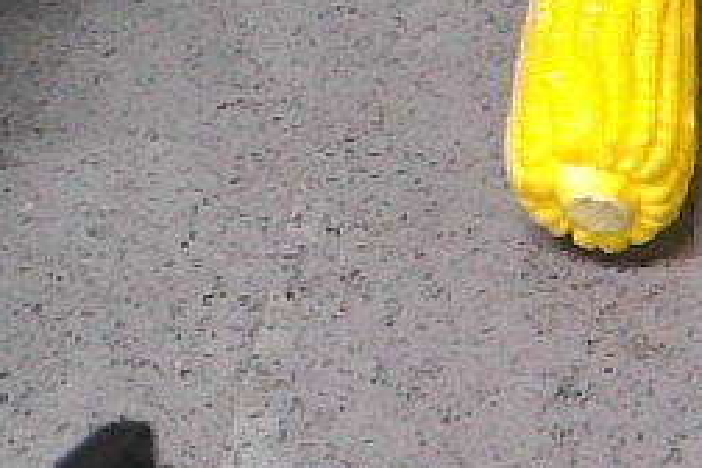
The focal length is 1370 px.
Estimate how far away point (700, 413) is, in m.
0.338
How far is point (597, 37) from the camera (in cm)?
37.2
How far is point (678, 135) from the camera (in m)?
0.358
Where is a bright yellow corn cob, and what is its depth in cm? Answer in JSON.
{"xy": [600, 137], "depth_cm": 34.9}
